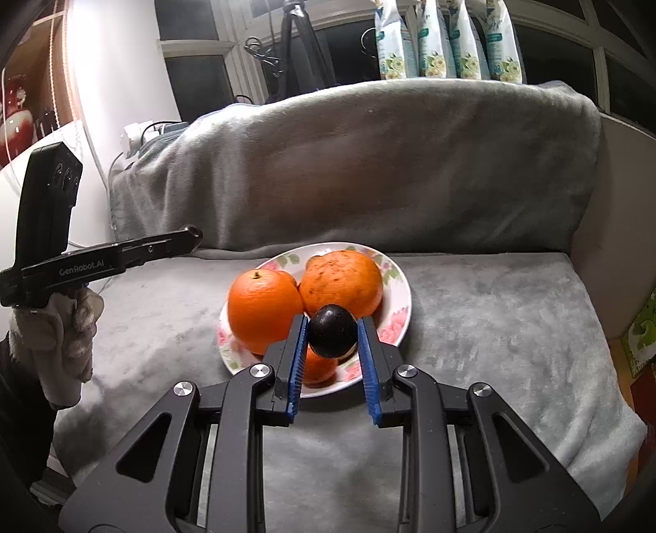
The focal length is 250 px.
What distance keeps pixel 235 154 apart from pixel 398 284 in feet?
0.749

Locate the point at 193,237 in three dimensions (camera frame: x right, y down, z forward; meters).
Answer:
(-0.109, -0.017, 0.182)

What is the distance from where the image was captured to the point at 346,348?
0.117m

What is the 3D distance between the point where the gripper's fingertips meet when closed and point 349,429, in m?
0.086

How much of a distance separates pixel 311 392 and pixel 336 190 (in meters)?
0.203

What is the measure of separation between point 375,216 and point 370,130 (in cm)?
9.8

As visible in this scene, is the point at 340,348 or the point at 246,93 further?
the point at 246,93

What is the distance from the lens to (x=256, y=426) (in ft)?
0.187

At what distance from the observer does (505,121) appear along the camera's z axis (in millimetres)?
167

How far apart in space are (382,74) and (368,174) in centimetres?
23.5

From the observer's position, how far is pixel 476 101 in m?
0.168

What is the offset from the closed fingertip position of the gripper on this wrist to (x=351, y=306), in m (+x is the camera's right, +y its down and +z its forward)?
(0.015, -0.001, 0.056)

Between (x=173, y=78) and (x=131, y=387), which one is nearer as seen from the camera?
(x=131, y=387)

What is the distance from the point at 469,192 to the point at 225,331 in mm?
275

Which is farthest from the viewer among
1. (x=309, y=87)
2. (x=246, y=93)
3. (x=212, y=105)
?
(x=309, y=87)

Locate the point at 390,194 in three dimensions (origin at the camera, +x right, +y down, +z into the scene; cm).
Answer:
(6.4, -6.8, 25.6)

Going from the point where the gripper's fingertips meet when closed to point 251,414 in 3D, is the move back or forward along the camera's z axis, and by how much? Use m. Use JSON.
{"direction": "back", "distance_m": 0.071}

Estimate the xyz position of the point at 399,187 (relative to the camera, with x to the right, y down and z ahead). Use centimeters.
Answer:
(7.2, -7.4, 24.8)

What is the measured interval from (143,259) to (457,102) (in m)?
0.286

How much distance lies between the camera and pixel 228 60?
75.7cm

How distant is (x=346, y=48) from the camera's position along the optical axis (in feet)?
4.013

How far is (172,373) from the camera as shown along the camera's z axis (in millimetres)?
213

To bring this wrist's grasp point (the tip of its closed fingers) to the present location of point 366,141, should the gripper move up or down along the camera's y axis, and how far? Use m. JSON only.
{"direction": "up", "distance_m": 0.151}

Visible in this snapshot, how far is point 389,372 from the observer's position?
80 millimetres

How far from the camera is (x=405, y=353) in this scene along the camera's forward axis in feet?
0.617

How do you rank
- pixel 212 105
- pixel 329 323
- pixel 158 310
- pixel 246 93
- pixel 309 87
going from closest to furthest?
pixel 329 323
pixel 158 310
pixel 212 105
pixel 246 93
pixel 309 87

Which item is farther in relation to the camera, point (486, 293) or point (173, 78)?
point (173, 78)
